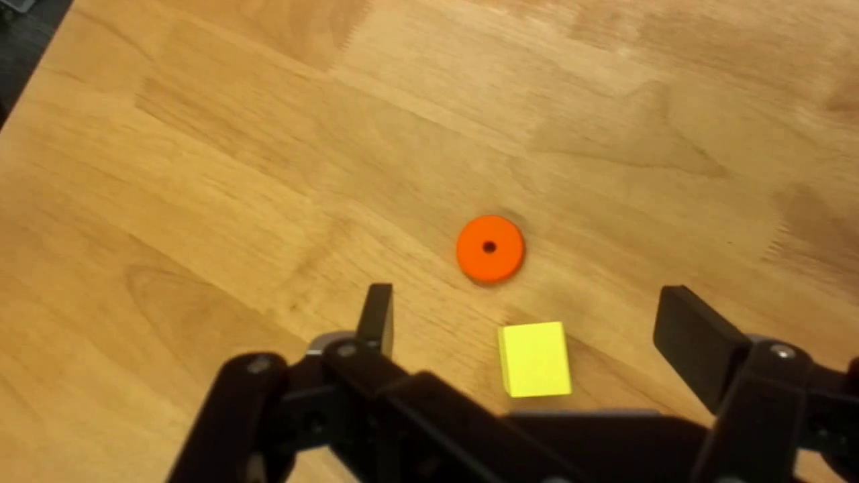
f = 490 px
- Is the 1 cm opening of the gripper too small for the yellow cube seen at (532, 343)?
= yes
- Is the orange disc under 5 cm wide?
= yes
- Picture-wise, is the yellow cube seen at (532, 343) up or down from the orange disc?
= down
